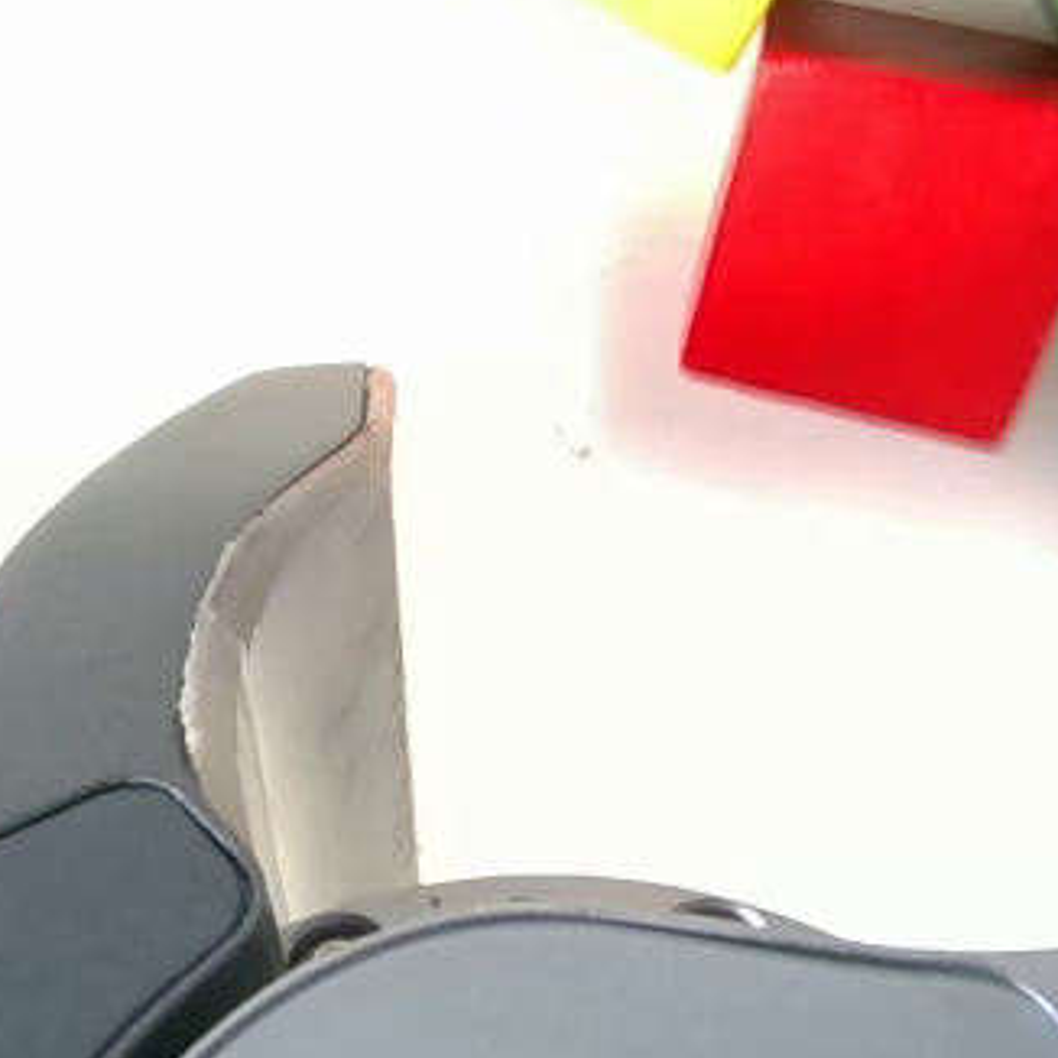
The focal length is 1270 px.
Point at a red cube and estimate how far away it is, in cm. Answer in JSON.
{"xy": [923, 176], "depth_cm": 14.0}
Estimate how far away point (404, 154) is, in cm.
19.6
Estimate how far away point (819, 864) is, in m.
0.244
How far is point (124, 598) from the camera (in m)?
0.087
